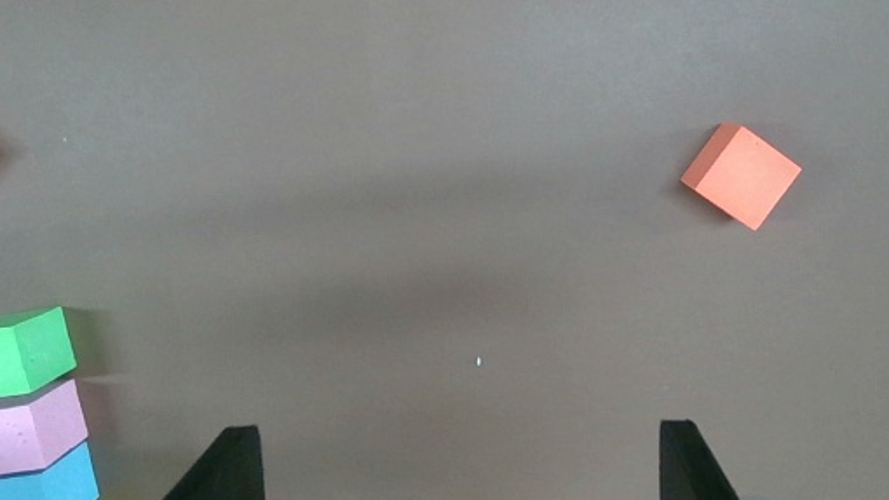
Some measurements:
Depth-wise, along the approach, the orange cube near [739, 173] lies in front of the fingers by 37.2 cm.
